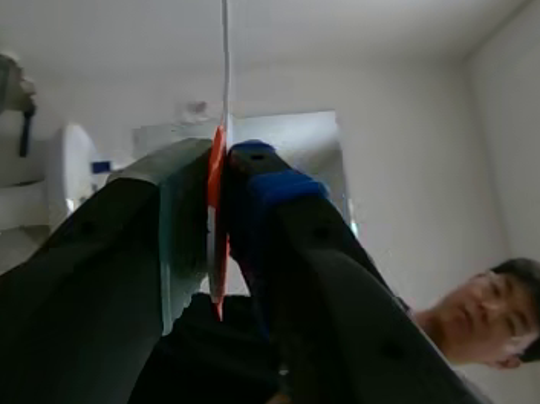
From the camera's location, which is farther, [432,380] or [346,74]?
[346,74]

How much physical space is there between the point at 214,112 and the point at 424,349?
2.476 metres

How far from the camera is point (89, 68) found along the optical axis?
7.435ft

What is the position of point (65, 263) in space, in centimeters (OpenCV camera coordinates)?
(-2.7, 0.8, 8.0)

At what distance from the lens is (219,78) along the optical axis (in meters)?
2.509

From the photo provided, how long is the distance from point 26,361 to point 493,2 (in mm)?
2327

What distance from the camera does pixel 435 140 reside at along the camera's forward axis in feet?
8.374

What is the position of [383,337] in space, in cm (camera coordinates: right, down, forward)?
(1.3, 1.5, 7.0)

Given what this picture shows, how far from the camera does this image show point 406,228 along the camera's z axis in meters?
2.501

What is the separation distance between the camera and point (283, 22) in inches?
82.49

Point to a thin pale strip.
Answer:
[225, 13]

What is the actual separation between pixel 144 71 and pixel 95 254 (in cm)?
238.7

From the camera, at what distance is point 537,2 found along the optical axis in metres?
2.101

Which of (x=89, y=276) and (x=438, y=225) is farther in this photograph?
(x=438, y=225)

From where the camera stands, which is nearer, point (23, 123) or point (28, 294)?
point (28, 294)

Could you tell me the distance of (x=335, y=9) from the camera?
204.3 cm

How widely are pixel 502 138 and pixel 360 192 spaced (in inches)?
24.70

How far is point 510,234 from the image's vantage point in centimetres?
250.1
